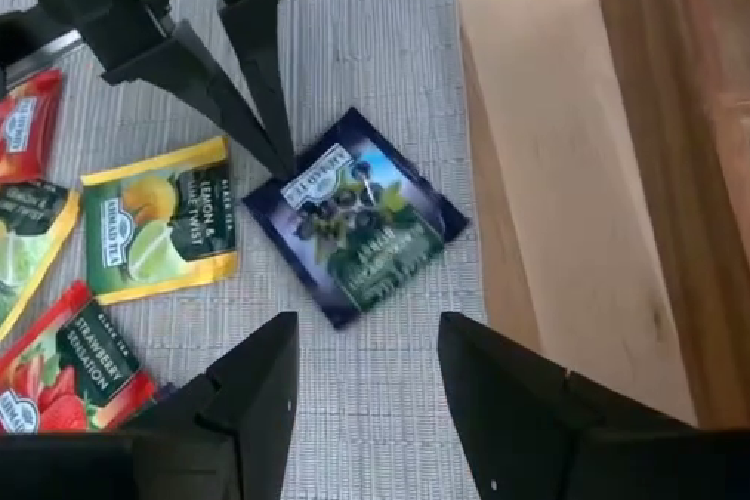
Operator: Name the object, the strawberry sachet at pixel (67, 385) or the dark blackcurrant sachet at pixel (360, 222), that is closer to the gripper's fingertips.
Robot: dark blackcurrant sachet
Operator: Which side is the yellow lemon-lime sachet at pixel (156, 201) on compared to the dark blackcurrant sachet at pixel (360, 222) in the image, right or left?
Robot: left
Operator: Compared with the yellow lemon-lime sachet at pixel (156, 201), is the strawberry sachet at pixel (67, 385) down or up in the picture?
Robot: down
